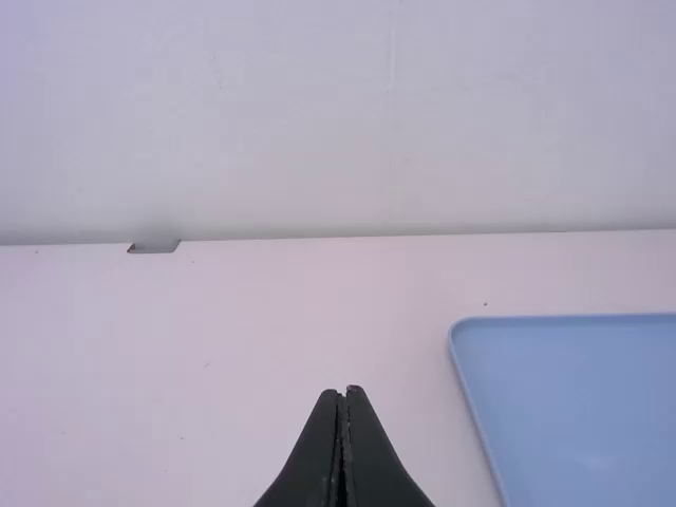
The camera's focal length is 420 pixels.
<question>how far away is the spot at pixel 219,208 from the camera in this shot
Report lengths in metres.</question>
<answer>0.582</answer>
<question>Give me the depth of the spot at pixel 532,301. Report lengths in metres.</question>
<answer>0.449</answer>
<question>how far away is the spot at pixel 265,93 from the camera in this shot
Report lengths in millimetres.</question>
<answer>508</answer>
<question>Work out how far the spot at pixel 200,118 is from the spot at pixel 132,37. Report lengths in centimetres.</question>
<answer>11.1</answer>
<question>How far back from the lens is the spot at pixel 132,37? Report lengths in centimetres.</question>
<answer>47.2</answer>
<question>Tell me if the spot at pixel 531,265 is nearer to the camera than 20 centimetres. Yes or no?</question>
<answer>No</answer>
